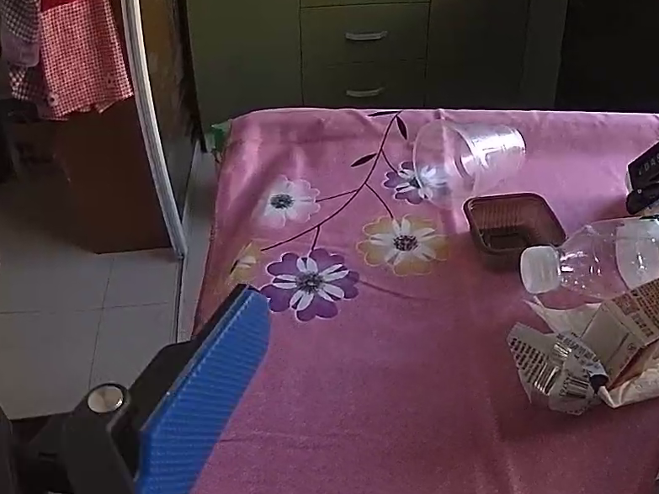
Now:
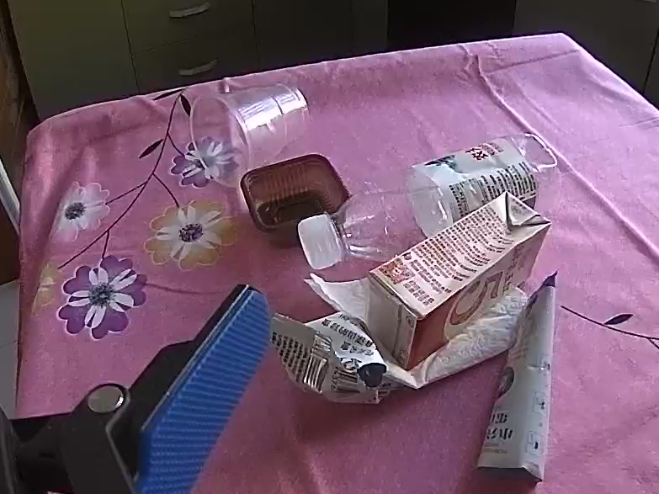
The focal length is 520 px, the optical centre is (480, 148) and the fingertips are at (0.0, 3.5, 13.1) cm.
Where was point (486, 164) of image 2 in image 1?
out of view
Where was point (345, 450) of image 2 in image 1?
[538, 454]
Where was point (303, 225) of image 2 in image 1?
[527, 253]
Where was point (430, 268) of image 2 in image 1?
[651, 306]
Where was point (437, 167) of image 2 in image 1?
[650, 221]
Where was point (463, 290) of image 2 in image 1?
out of view
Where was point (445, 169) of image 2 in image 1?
[657, 225]
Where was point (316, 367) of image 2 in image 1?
[549, 373]
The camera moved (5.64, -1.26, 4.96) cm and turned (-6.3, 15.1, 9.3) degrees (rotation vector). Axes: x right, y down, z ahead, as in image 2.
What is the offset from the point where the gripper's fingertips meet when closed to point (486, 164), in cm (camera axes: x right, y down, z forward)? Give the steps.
In image 1: out of view, so can't triangulate
Depth by eye ≈ 33.9 cm
Right of the camera = (x − centre x) × depth / focal length = (486 − 480) × 33.9 / 520 = 0.4 cm
Down from the camera = (y − centre y) × depth / focal length = (164 − 148) × 33.9 / 520 = 1.0 cm
Offset = (right, down, depth) − fingertips = (0.4, 1.0, 33.9) − (0.0, 3.5, 13.1) = (0.4, -2.5, 20.8) cm
If I closed now, would that point be between the fingertips? no
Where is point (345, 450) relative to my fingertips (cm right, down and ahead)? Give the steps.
In image 1: (538, 454)
Lens distortion: too large to triangulate
Depth by eye ≈ 22.2 cm
Right of the camera ≈ -6.8 cm
Down from the camera ≈ 15.2 cm
Offset = (right, down, depth) − fingertips = (-6.8, 15.2, 22.2) − (0.0, 3.5, 13.1) = (-6.8, 11.7, 9.1) cm
If I closed now, would that point be between the fingertips? no
